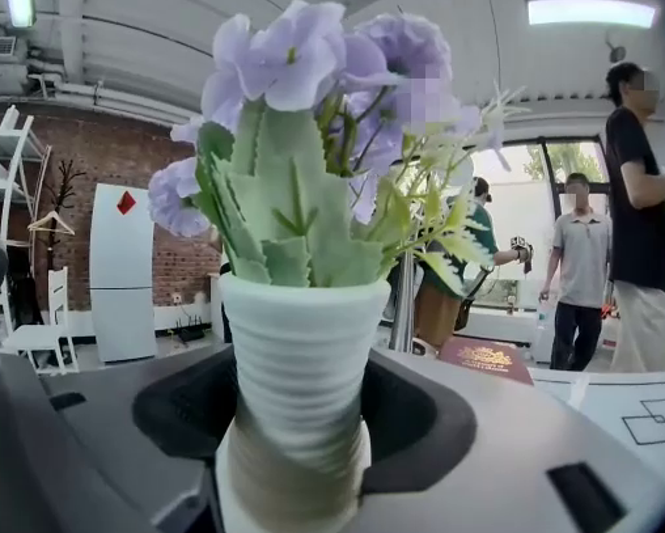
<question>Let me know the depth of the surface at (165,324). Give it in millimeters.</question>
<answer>1779 mm</answer>
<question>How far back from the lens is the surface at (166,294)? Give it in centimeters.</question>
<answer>182.8 cm</answer>
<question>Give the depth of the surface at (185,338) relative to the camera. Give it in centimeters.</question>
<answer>180.3 cm</answer>
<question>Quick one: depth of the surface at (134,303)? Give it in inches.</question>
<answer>45.9 in</answer>
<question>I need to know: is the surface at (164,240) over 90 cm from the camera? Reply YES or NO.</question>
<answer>YES</answer>
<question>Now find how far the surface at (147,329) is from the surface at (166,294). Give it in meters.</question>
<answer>0.687 m</answer>
